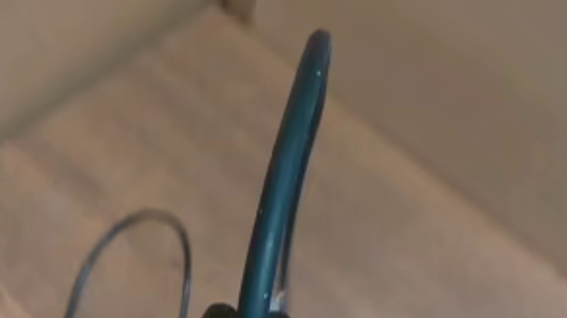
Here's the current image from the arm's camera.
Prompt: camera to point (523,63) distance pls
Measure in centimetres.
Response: 52.2 centimetres.

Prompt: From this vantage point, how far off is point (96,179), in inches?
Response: 23.5 inches.

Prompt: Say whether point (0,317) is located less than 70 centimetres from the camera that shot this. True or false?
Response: True.

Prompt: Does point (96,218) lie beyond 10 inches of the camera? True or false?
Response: True.

